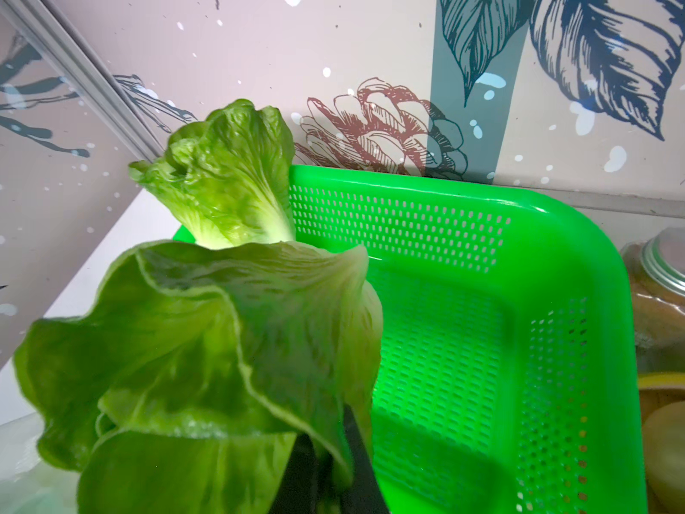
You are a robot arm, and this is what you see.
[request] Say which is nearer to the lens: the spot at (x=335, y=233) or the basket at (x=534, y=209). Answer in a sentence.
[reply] When the spot at (x=335, y=233) and the basket at (x=534, y=209) are compared by distance to the camera, the closer is the basket at (x=534, y=209).
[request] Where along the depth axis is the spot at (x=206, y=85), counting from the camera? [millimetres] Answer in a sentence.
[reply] Relative to the camera, the spot at (x=206, y=85) sits at a depth of 434 millimeters.
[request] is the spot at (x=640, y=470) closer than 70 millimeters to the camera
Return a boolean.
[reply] False
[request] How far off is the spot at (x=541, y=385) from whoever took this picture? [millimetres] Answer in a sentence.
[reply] The camera is separated from the spot at (x=541, y=385) by 228 millimeters.
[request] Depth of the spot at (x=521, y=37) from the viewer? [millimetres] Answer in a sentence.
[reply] From where the picture was taken, the spot at (x=521, y=37) is about 285 millimeters away.
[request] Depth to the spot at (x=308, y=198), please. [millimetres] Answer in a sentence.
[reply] The spot at (x=308, y=198) appears at a camera distance of 320 millimeters.
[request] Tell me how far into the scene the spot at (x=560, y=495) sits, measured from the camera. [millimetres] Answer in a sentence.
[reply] From the viewpoint of this photo, the spot at (x=560, y=495) is 177 millimeters away.
